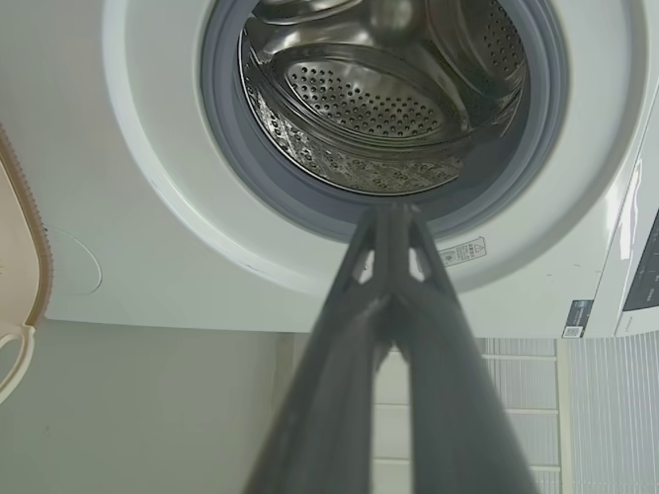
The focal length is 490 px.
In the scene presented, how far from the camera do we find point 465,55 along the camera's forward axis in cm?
73.6

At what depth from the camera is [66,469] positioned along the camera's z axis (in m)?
0.827

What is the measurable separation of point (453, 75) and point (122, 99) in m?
0.513

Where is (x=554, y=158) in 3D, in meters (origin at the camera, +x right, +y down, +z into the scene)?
(0.224, -0.087, 0.457)

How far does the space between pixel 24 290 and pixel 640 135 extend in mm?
626

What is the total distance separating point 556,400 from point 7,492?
1499mm

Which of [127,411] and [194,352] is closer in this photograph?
[127,411]

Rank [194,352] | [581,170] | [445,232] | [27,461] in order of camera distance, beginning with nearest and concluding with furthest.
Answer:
[581,170] < [445,232] < [27,461] < [194,352]

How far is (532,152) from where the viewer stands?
0.458m

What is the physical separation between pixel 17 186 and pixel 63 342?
37.4 cm

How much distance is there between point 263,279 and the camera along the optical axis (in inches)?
23.72

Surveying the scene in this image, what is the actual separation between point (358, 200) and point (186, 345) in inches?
29.85

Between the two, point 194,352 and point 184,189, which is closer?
point 184,189

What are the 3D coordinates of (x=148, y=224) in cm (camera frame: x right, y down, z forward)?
(-20.1, -2.6, 57.6)

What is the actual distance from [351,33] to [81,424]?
0.764 metres

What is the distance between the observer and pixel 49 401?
0.785 m

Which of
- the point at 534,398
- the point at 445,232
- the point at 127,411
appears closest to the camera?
the point at 445,232

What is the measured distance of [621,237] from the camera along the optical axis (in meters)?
0.490

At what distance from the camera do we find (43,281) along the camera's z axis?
539 millimetres

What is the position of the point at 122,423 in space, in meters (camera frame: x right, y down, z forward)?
(-0.369, 0.314, 0.964)

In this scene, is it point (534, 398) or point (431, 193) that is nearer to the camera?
point (431, 193)

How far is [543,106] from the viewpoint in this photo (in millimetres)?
427

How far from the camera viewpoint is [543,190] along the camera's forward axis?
48.3 cm
